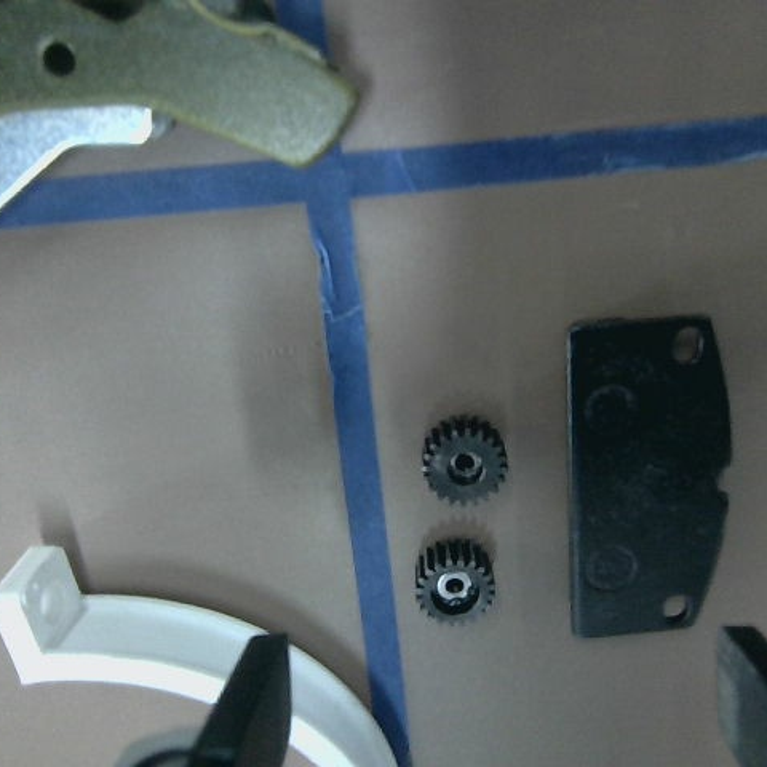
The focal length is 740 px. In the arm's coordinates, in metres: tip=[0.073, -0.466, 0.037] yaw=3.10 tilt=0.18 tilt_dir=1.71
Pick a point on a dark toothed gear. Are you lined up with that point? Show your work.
Dark toothed gear: pixel (462, 451)
Going straight down, the gripper lands at: (481, 550)
Gap right in the picture ~ -0.004 m
Gap up in the picture ~ 0.033 m
Picture right, in the arm's axes = (cos(yaw), sin(yaw)) = (cos(3.10), sin(3.10)) = (-0.999, 0.042)
Picture up, in the arm's axes = (-sin(yaw), cos(yaw)) = (-0.042, -0.999)
Move = gap right * picture right + gap up * picture up = -0.004 * (-0.999, 0.042) + 0.033 * (-0.042, -0.999) = (0.003, -0.033) m
Goal = tip + move = (0.073, -0.466) + (0.003, -0.033) = (0.076, -0.499) m
Distance to move = sqrt(0.003**2 + (-0.033)**2) = 0.033 m
Lined up (within 0.02 m)? 0.033 >= 0.02, so no
